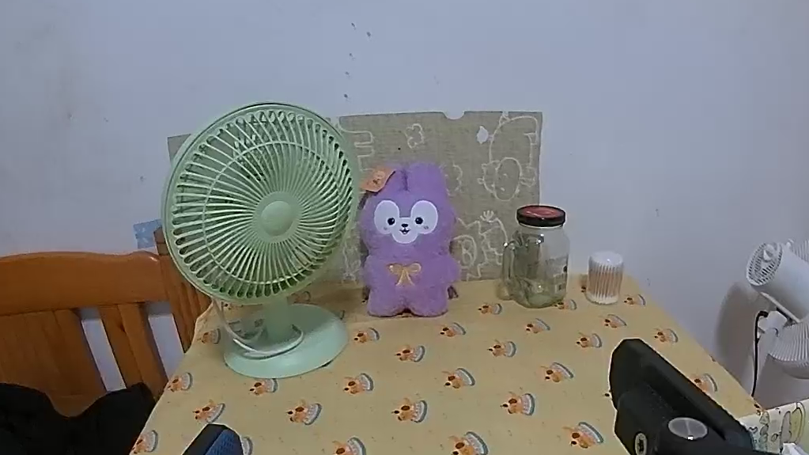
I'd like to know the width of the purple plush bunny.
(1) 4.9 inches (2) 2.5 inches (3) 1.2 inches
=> 1
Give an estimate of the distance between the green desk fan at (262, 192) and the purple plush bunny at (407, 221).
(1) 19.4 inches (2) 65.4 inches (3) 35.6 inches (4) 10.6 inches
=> 4
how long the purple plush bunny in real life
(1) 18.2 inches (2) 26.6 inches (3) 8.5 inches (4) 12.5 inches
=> 3
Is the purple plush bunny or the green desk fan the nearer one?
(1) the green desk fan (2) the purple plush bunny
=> 1
